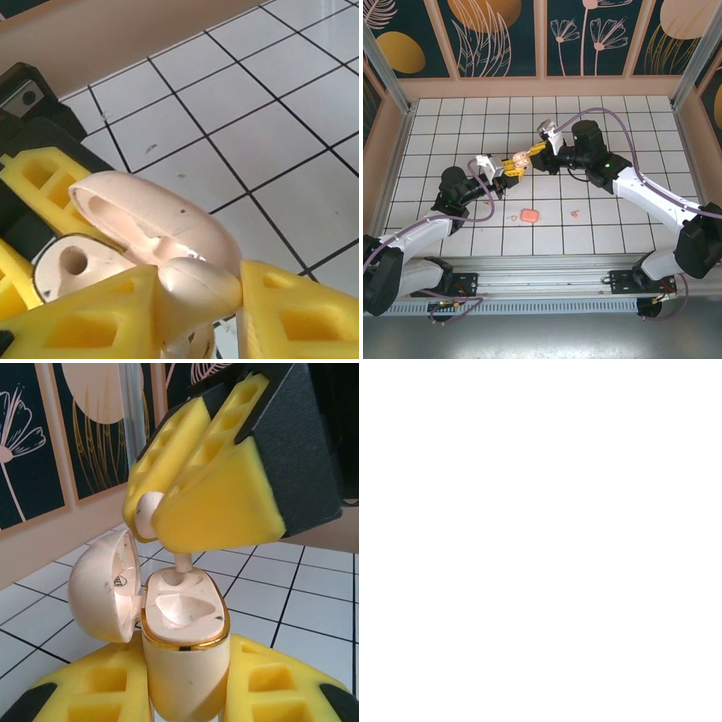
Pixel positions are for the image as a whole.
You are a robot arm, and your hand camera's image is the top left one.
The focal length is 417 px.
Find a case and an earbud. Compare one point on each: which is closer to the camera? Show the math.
Case: pixel (79, 267), depth ≈ 11.7 cm
Earbud: pixel (204, 285), depth ≈ 8.1 cm
Compare the depths: 8.1 < 11.7
Answer: earbud
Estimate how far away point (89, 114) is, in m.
0.58
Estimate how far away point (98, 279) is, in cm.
11.2
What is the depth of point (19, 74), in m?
0.17
